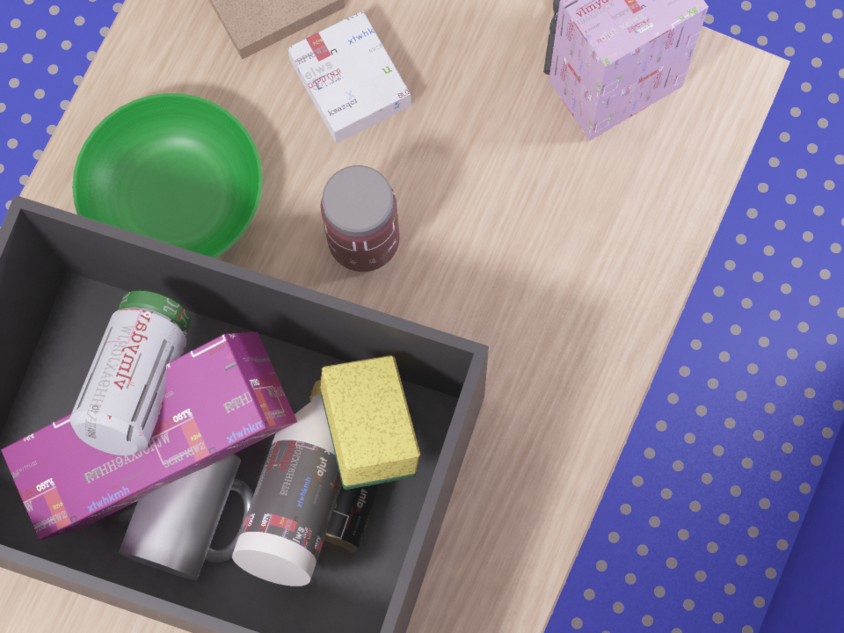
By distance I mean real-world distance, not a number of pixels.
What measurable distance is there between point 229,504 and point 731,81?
0.567 meters

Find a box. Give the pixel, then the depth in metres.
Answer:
(622,56), 1.375 metres

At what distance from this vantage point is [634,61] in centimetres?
140.1

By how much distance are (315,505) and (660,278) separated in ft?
1.217

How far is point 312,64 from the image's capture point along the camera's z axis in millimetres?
1522

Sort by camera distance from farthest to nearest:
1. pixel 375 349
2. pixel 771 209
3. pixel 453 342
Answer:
pixel 771 209
pixel 375 349
pixel 453 342

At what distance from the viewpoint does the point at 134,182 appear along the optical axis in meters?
1.522

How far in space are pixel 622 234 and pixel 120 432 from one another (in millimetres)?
475

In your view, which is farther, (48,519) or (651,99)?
(651,99)

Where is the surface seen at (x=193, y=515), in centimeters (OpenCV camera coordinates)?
(-17.7, 15.5, 137.2)

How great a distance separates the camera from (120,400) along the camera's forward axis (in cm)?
128.7

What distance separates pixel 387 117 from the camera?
60.45 inches

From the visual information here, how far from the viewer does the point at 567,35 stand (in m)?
1.420

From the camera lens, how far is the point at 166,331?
132.4 cm

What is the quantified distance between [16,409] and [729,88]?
67.1 centimetres

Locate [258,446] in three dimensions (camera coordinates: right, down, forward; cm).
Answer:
(-13.5, 10.7, 146.0)

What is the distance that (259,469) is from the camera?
145.5 centimetres

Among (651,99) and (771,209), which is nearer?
(651,99)
